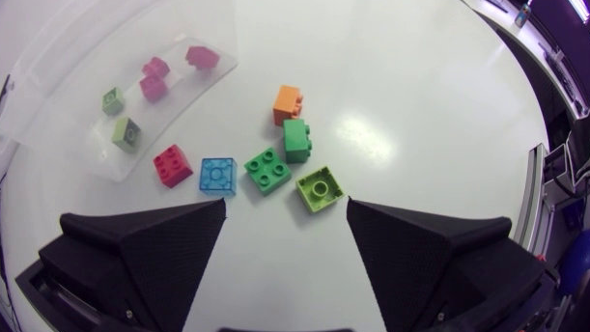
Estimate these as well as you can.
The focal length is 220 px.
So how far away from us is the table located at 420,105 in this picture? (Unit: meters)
0.247 m

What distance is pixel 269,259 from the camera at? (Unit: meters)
0.185 m

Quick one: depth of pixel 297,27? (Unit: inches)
11.6 in

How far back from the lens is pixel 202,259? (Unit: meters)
0.082 m

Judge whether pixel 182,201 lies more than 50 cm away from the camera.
no

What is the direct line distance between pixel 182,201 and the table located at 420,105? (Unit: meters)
0.307 m

